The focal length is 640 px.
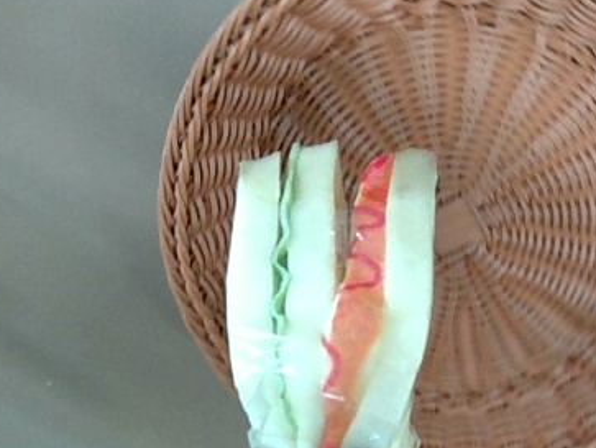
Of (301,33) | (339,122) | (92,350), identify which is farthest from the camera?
(92,350)

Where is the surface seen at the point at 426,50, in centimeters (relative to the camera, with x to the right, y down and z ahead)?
(6.5, -8.8, 31.9)

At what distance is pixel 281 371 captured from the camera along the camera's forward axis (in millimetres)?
146

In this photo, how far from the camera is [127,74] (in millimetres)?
373

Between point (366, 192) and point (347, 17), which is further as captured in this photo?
point (347, 17)

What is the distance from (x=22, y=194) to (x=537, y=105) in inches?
12.12

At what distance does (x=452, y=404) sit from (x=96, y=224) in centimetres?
24.3

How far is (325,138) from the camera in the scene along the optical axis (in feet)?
1.119

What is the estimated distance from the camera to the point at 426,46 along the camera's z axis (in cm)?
31.9

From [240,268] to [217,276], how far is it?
19.2 cm

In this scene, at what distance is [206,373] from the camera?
1.384ft

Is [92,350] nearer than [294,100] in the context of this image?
No

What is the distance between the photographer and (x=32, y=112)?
39.4 cm

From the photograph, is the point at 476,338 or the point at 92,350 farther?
the point at 92,350

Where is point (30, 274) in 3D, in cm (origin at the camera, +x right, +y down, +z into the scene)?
(-17.0, 3.3, 42.9)

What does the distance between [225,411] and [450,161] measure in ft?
0.737

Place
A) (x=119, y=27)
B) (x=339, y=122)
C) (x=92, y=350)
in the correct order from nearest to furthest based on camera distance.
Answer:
(x=339, y=122), (x=119, y=27), (x=92, y=350)

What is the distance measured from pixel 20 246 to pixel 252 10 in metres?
0.231

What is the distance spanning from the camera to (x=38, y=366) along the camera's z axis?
0.450 metres

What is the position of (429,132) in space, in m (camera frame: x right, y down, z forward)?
(0.069, -0.048, 0.329)

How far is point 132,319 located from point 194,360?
0.048m

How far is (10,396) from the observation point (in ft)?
1.521

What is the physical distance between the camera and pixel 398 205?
0.528 feet
